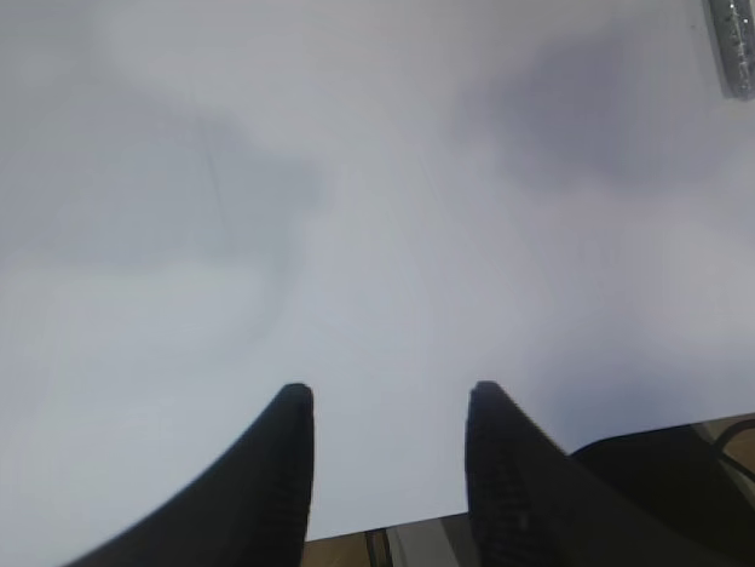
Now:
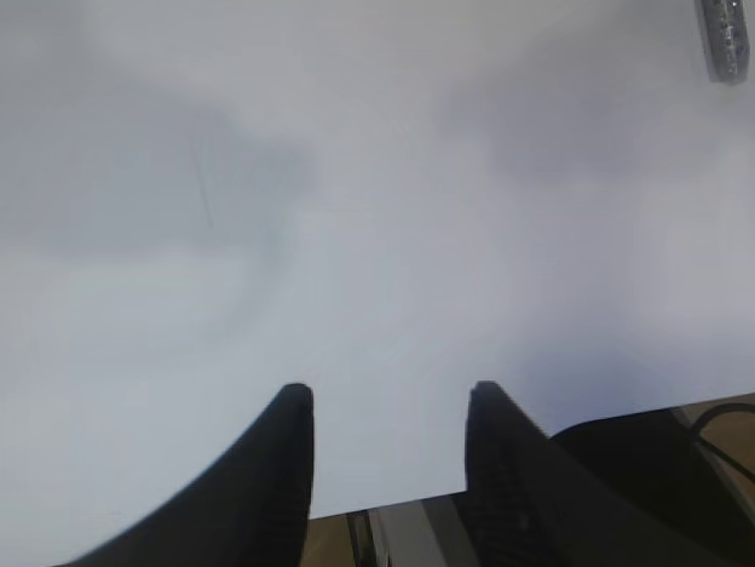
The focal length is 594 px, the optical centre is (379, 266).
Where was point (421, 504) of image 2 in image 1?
[441, 523]
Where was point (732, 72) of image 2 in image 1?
[745, 88]
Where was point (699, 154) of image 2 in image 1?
[714, 169]
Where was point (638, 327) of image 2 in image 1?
[656, 343]
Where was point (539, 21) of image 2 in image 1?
[551, 40]
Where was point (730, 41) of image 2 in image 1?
[742, 58]
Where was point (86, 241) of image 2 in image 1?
[109, 261]
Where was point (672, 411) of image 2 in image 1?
[693, 427]
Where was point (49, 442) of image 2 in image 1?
[71, 460]
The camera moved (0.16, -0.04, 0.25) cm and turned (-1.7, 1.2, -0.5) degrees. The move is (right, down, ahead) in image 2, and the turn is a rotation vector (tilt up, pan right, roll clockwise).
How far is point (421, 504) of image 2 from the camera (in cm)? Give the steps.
In image 1: (441, 523)
Lens distortion: small
With the camera's turn undone = (441, 523) rotated by (1.7, -1.2, 0.5) degrees = (426, 502)
Disparity in x = 426 − 421 = 5 px, too small to triangulate
Depth by eye ≈ 32.9 cm
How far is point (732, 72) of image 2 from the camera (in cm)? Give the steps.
In image 1: (745, 88)
Lens distortion: small
With the camera's turn undone = (745, 88) rotated by (1.7, -1.2, 0.5) degrees = (733, 74)
Disparity in y = 74 − 72 = 2 px, too small to triangulate
Depth by eye ≈ 26.7 cm
